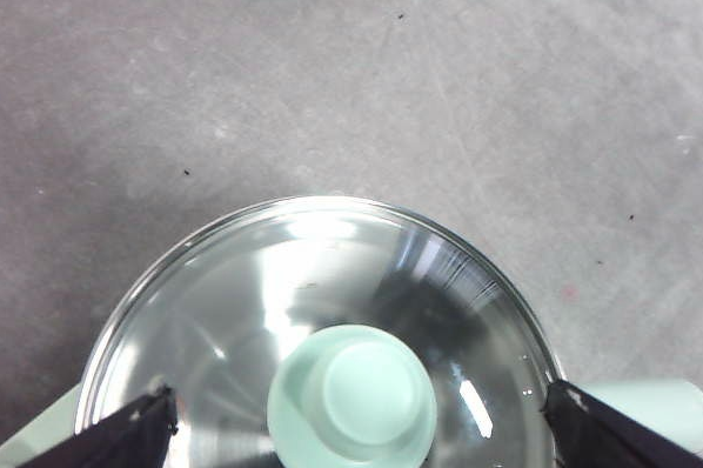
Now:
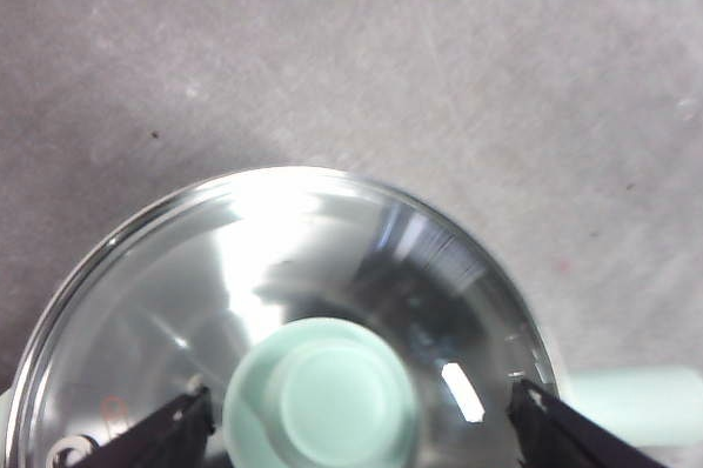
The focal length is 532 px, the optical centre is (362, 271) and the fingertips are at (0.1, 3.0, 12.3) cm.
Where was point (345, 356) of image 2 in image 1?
[377, 352]
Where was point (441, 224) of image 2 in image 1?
[458, 245]
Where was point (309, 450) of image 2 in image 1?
[347, 429]
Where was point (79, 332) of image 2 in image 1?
[136, 339]
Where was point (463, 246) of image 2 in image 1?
[479, 267]
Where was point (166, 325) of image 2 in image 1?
[208, 336]
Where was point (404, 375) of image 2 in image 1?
[426, 374]
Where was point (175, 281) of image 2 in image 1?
[219, 297]
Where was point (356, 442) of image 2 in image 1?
[388, 423]
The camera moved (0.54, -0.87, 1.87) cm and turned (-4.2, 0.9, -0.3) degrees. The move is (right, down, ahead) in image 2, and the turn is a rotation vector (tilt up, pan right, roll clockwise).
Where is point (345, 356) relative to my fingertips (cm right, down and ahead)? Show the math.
Match in image 1: (377, 352)
Lens distortion: small
Corrected for the turn = (377, 352) rotated by (4.2, -0.9, 0.3) degrees = (368, 313)
Parallax in y = 313 - 356 = -43 px
Pixels from centre = 313 - 271 = 42 px
Depth = (focal length * move down - pixels from centre * move ahead) / parallax = (532 * (-0.87) - 42 * 1.87) / (-43) = (-462.84 - 78.54) / (-43) = -541.38 / (-43) = 12.6 cm
Right of the camera = (x - centre x) * depth / focal length = (345 - 362) * 12.6 / 532 = -0.4 cm
Down from the camera = (y - centre y) * depth / focal length = (356 - 271) * 12.6 / 532 = 2.0 cm
Offset = (right, down, depth) - fingertips = (-0.4, 2.0, 12.6) - (0.1, 3.0, 12.3) = (-0.5, -1.0, 0.3) cm
Between the fingers? maybe
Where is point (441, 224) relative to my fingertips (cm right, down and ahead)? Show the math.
Match in image 1: (458, 245)
Lens distortion: small
Corrected for the turn = (458, 245) rotated by (4.2, -0.9, 0.3) degrees = (450, 206)
Parallax in y = 206 - 224 = -18 px
Pixels from centre = 206 - 271 = -65 px
Depth = (focal length * move down - pixels from centre * move ahead) / parallax = (532 * (-0.87) - (-65) * 1.87) / (-18) = (-462.84 - (-121.55)) / (-18) = -341.29 / (-18) = 19.0 cm
Right of the camera = (x - centre x) * depth / focal length = (441 - 362) * 19.0 / 532 = 2.8 cm
Down from the camera = (y - centre y) * depth / focal length = (224 - 271) * 19.0 / 532 = -1.7 cm
Offset = (right, down, depth) - fingertips = (2.8, -1.7, 19.0) - (0.1, 3.0, 12.3) = (2.7, -4.7, 6.7) cm
Between the fingers? no
